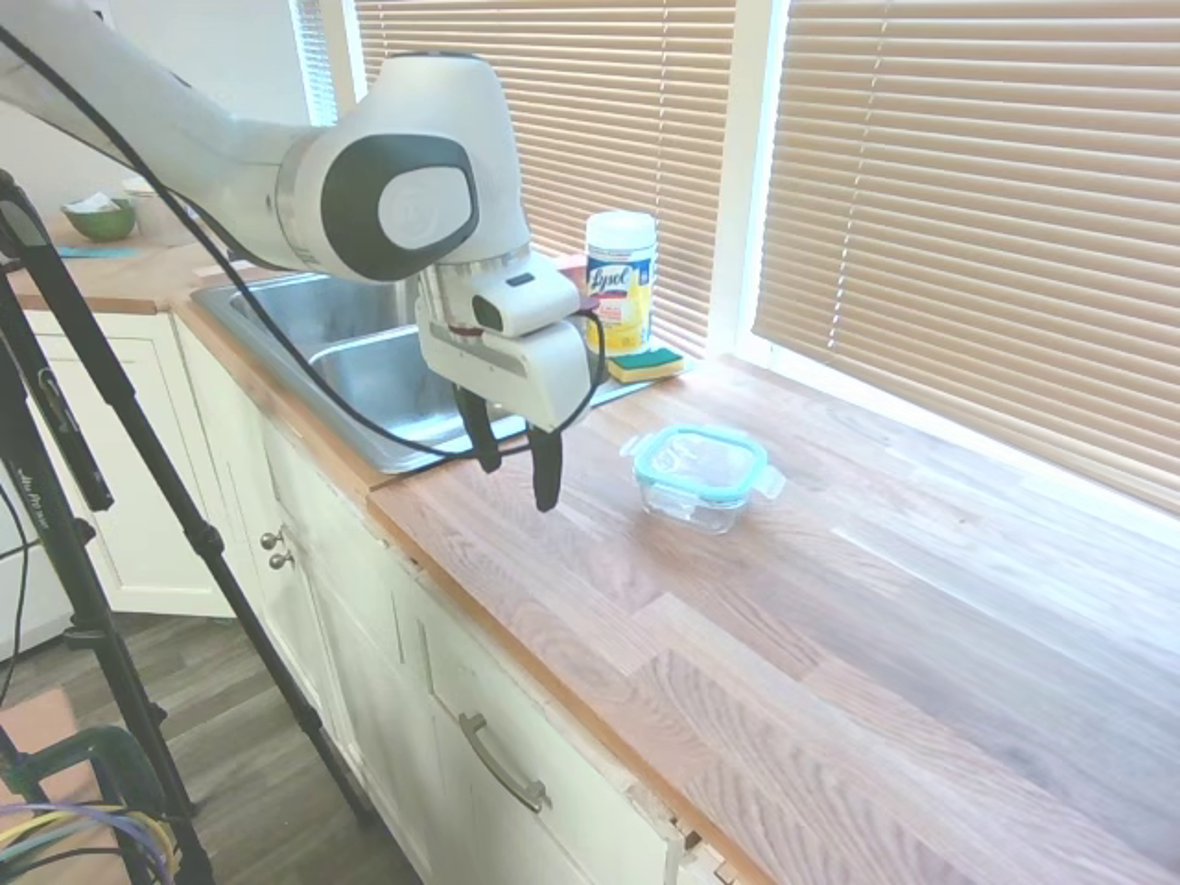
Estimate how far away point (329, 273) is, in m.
0.470
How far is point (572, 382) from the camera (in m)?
0.527
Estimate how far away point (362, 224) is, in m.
0.420
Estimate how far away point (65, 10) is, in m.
0.312
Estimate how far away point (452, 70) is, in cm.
45.8
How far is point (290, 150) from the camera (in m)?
0.440
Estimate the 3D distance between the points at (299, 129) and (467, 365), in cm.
21.3
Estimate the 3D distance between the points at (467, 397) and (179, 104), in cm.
29.8
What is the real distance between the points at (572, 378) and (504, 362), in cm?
6.4
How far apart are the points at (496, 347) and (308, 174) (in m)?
0.183
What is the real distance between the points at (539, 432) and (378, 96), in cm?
25.5
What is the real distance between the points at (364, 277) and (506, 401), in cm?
16.1
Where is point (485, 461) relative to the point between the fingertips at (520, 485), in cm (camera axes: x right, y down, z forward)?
-3.4, -2.1, 1.6
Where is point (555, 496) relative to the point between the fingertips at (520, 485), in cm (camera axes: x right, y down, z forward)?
3.3, 0.7, -3.5
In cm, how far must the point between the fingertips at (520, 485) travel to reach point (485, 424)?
6.4
